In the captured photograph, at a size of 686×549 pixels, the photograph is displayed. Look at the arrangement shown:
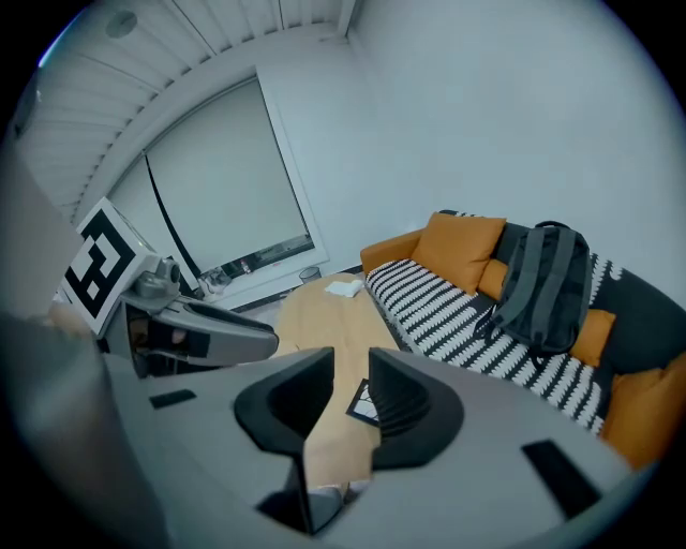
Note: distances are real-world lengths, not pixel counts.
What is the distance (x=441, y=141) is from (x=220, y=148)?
216.0 centimetres

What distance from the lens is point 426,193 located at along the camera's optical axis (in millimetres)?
1294

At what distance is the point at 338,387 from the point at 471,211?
1.135 metres

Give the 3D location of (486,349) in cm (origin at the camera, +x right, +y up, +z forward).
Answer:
(47.8, -26.6, 41.1)

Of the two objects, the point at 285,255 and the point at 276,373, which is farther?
the point at 285,255

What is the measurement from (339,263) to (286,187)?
3.419 ft

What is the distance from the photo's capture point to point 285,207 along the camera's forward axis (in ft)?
5.434

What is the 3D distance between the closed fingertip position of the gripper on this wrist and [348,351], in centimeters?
47.4

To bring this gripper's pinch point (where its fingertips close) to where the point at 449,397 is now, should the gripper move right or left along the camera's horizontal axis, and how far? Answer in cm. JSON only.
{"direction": "right", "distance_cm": 4.6}

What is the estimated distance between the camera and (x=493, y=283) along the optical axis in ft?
1.824

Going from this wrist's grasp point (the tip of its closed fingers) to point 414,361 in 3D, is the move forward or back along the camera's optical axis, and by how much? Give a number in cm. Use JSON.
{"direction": "back", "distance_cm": 3.0}

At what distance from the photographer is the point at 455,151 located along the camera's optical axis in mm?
772

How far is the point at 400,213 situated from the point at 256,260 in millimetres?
1920

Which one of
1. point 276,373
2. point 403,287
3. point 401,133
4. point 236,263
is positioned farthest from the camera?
point 236,263

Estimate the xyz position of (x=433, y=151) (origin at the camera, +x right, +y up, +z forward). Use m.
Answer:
(0.676, 0.918, 0.976)

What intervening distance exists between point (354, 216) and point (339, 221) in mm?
171

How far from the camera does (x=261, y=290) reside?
179.9 cm

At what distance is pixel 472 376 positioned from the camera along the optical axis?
0.053 meters

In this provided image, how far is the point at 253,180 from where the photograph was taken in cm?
148.4

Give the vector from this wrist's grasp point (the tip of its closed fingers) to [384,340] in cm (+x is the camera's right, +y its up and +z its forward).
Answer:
(14.0, -18.7, 41.3)

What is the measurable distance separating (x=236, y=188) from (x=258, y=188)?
27.8 cm

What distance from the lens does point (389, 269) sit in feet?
3.466

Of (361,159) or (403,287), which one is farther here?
(361,159)

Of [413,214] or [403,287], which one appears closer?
[403,287]

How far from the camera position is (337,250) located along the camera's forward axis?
1815 millimetres

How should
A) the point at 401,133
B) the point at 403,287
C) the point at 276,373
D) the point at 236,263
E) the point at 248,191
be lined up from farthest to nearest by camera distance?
1. the point at 236,263
2. the point at 248,191
3. the point at 401,133
4. the point at 403,287
5. the point at 276,373

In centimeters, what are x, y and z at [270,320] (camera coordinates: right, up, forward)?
(-86.9, -57.1, 171.9)
